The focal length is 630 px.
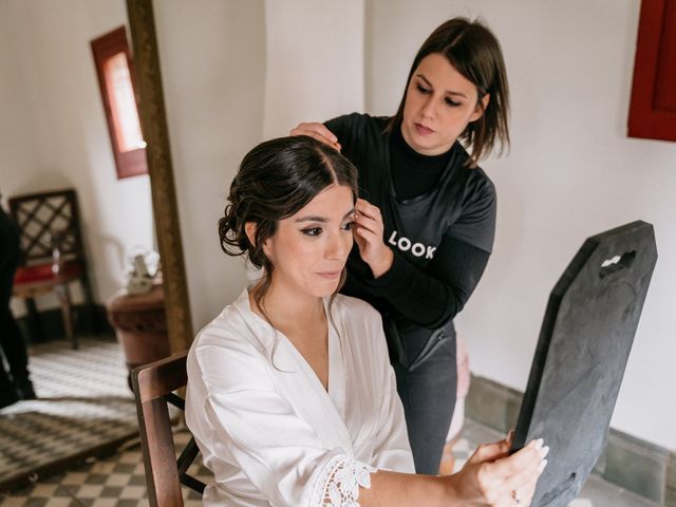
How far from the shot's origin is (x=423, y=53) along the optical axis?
1453mm

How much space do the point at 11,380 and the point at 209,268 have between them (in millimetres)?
809

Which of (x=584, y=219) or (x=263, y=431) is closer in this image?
(x=263, y=431)

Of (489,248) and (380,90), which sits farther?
(380,90)

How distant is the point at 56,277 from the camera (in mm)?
2254

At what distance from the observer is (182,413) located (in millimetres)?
2699

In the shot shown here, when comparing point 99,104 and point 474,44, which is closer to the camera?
point 474,44

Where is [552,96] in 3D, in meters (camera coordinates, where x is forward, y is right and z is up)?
(2.04, 0.70, 0.51)

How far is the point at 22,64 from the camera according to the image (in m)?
2.01

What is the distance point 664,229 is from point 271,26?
1379 millimetres

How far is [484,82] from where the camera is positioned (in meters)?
1.42

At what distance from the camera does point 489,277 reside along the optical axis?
2402 millimetres

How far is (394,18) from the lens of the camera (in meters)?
2.41

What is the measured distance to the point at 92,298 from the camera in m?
2.38

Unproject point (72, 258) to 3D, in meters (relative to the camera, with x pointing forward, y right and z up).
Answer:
(2.29, -0.97, -0.02)

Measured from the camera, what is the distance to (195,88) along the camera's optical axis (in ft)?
7.54

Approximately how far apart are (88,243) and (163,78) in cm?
66

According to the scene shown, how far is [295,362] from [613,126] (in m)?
1.27

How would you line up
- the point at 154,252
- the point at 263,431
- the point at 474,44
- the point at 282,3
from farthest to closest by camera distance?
the point at 154,252, the point at 282,3, the point at 474,44, the point at 263,431

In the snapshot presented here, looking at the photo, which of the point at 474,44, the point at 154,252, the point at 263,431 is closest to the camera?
the point at 263,431

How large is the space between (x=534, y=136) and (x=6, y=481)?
2245 mm

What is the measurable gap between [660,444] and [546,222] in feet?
2.67

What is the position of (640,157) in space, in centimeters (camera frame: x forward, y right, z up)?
(188, 90, 28)
